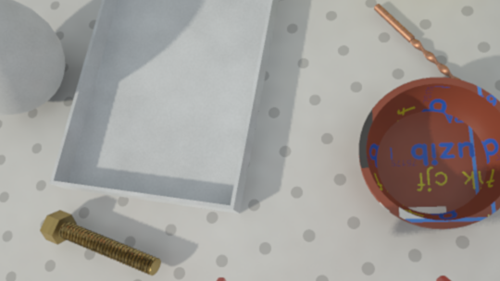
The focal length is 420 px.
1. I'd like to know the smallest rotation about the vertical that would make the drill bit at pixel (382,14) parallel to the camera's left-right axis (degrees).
53
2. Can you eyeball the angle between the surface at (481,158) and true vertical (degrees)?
90
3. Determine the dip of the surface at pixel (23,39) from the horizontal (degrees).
63
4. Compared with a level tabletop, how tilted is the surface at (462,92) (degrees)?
85
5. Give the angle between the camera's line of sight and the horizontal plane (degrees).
67
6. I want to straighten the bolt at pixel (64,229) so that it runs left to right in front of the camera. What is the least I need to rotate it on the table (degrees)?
22
